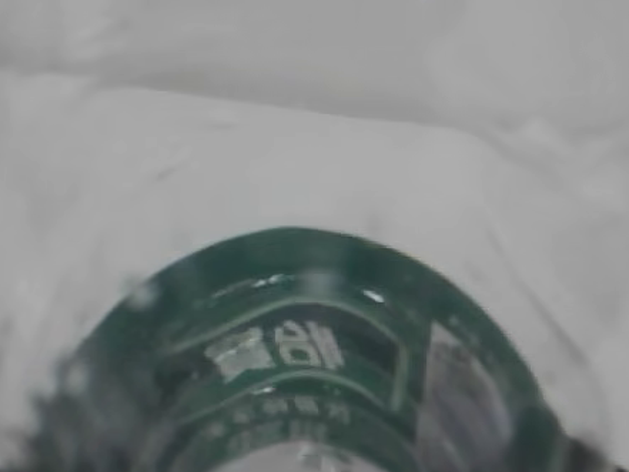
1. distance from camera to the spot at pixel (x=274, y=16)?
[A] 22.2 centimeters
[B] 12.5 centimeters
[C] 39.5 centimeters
[C]
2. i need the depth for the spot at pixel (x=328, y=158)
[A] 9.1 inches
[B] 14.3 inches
[B]
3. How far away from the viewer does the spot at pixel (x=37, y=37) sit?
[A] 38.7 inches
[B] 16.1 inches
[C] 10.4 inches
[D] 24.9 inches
[B]
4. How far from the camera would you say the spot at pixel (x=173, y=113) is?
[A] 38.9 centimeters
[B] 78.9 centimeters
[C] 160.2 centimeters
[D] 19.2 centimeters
[A]
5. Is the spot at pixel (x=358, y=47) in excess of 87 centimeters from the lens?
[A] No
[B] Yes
[A]
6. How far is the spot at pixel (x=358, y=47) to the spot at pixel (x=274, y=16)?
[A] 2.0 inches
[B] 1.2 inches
[A]
